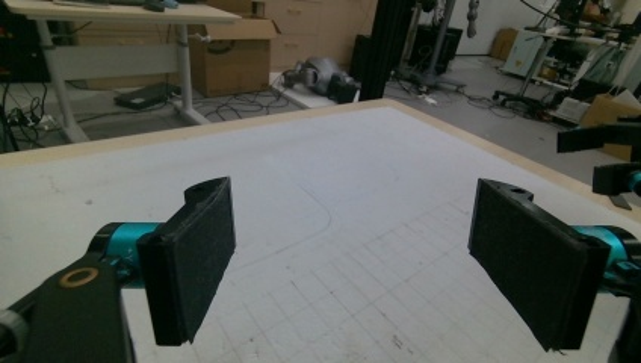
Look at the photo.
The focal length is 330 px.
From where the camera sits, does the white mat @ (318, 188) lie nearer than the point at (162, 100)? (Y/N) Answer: Y
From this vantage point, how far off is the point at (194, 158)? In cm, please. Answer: 38.5 cm
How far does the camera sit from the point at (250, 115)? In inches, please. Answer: 85.0 in
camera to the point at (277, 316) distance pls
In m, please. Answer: 0.224 m
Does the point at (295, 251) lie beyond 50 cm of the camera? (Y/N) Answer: N
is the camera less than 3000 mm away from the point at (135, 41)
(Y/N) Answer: Y
